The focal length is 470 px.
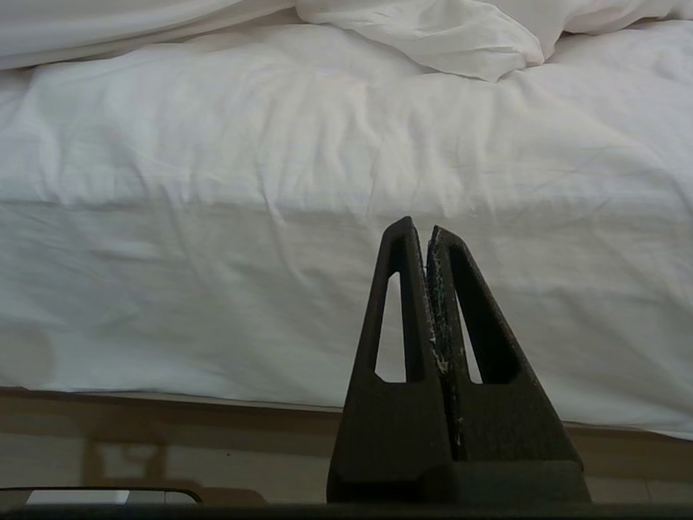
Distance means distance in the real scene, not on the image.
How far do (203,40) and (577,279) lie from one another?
0.379m

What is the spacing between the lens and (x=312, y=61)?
422mm

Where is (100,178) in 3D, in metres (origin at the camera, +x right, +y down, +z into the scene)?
(-0.180, -0.061, 0.364)

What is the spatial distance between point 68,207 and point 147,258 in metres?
0.066

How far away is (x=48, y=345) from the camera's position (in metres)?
0.467

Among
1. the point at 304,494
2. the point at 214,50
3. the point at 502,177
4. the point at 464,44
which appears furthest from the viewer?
the point at 304,494

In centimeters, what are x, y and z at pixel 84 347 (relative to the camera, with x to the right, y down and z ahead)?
(-24.2, 8.1, 46.0)

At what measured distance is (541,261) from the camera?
31.0 cm

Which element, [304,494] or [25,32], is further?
[304,494]

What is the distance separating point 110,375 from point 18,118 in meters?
0.236

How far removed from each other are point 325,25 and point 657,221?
1.186 feet

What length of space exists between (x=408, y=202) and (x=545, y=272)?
107 millimetres

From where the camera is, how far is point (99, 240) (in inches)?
15.01

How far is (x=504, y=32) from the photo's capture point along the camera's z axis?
354mm

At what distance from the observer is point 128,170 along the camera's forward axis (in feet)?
1.175

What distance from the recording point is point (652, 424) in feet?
1.232

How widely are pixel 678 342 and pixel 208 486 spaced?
653mm

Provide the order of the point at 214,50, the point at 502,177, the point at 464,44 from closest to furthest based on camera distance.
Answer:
the point at 502,177, the point at 464,44, the point at 214,50

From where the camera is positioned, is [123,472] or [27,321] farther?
[123,472]

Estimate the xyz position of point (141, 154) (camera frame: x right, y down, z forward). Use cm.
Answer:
(-14.9, -7.7, 35.8)

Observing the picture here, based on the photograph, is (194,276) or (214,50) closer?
(194,276)

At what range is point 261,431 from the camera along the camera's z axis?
0.759m

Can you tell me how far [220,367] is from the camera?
43.6cm
